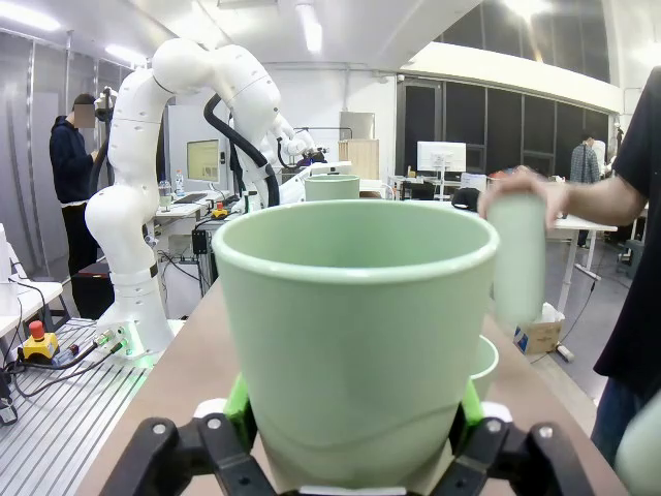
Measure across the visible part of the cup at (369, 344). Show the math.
Real size ≈ 6.2 cm
Endpoints: (235, 344), (476, 344)
Apparent size = 476 - 235 = 241 px
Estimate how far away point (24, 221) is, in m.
2.649
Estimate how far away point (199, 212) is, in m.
2.491
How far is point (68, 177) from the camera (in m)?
2.017
